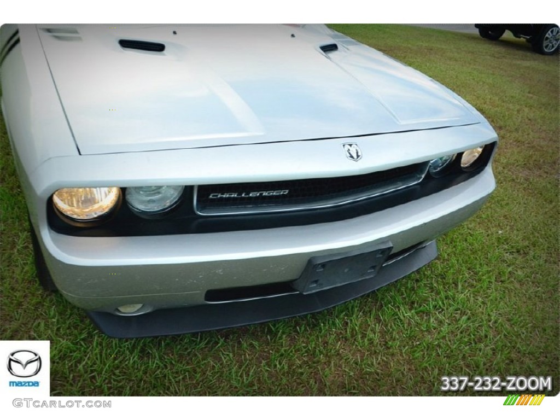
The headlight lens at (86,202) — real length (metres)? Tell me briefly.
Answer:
0.18m.
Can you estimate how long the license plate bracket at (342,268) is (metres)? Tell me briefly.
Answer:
Best guess, 0.34m.
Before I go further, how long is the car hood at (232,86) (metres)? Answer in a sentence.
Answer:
It comes to about 1.40m.
